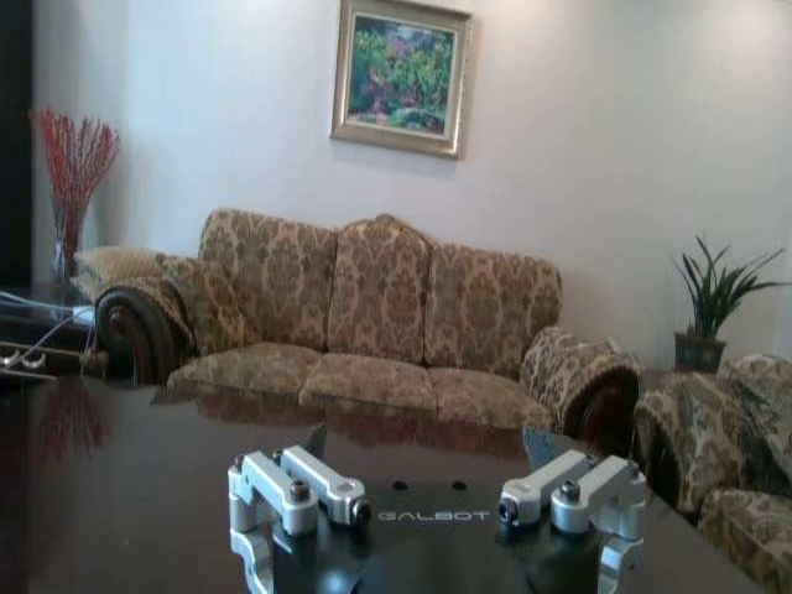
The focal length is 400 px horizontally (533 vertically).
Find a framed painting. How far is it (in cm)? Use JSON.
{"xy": [402, 77], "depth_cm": 248.5}
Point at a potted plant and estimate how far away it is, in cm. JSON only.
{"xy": [707, 305], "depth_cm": 236.8}
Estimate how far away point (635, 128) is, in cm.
254.6
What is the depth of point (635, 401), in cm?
168.9
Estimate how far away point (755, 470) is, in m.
1.312
